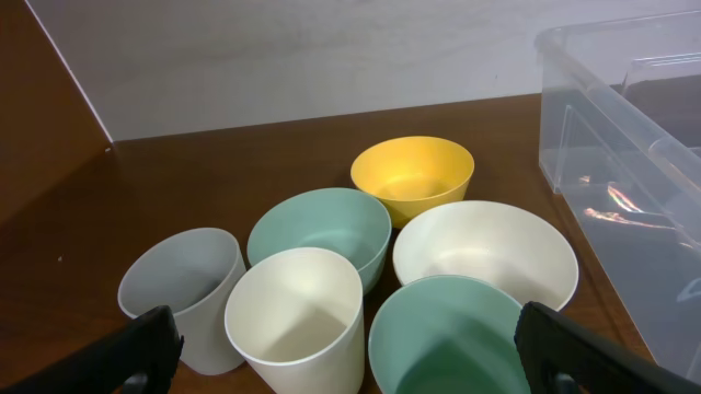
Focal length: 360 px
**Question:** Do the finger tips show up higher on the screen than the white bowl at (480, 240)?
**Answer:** no

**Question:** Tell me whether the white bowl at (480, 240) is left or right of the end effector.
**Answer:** right

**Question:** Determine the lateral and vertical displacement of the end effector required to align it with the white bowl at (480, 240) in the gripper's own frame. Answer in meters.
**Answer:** 0.107 to the right; 0.089 down

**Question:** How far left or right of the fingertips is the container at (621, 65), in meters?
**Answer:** 0.264 to the right

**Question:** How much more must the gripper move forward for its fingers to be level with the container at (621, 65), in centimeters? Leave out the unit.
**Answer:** 29.6

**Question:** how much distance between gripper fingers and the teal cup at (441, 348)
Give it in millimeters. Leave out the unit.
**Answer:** 141

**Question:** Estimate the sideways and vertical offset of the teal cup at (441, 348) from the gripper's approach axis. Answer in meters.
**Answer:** 0.055 to the right; 0.102 down

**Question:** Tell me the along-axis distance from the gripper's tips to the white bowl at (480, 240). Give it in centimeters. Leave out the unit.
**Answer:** 17.9

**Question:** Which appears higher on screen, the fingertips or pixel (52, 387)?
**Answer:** the fingertips

